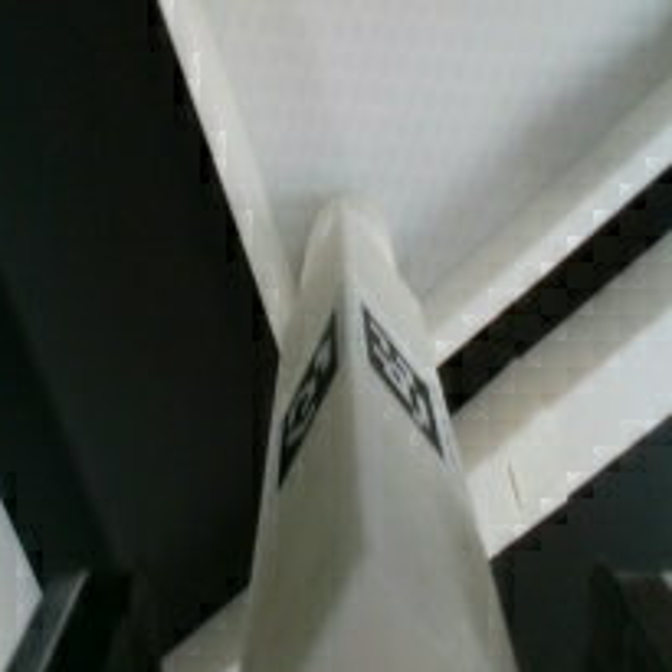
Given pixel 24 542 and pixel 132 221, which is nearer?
pixel 132 221

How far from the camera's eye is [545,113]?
0.184 meters

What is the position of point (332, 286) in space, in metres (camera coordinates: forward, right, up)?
(0.121, -0.001, 0.006)

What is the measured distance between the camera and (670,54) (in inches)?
7.09

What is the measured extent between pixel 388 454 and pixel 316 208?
11.6cm

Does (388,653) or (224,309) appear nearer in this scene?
(388,653)

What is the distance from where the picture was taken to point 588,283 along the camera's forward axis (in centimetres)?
19.5

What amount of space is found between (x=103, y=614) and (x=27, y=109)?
152 mm

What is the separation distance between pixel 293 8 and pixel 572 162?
4.09 inches

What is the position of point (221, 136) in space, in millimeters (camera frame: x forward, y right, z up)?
(171, -38, 37)

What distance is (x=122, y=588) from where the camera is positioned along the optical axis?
0.080m

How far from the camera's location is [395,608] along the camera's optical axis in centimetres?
6.2

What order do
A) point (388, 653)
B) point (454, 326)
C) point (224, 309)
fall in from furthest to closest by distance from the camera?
point (224, 309), point (454, 326), point (388, 653)

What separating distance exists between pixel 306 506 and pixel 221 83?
0.122m

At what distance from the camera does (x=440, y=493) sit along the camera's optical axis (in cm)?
9.2

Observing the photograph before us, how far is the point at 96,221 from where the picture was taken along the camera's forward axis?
7.64 inches

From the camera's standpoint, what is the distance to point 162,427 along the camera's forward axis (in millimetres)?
208

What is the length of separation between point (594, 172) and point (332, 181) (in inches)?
3.56

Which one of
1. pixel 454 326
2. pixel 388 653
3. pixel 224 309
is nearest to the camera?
pixel 388 653

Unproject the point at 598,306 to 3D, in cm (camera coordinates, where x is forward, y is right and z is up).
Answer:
(19.0, 9.6, 0.6)

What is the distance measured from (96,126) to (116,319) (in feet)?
0.135

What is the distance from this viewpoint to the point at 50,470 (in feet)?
0.692
